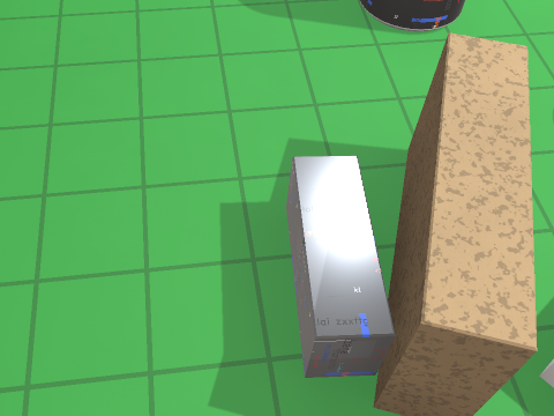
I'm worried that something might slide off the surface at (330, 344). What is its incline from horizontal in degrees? 90°
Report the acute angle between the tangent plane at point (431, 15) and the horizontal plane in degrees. 90°
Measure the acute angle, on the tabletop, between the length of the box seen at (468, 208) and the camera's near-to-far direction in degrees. 8°
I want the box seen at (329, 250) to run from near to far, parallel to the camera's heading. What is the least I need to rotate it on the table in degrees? 9°
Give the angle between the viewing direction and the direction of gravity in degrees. 37°
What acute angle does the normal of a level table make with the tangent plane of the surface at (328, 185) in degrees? 90°
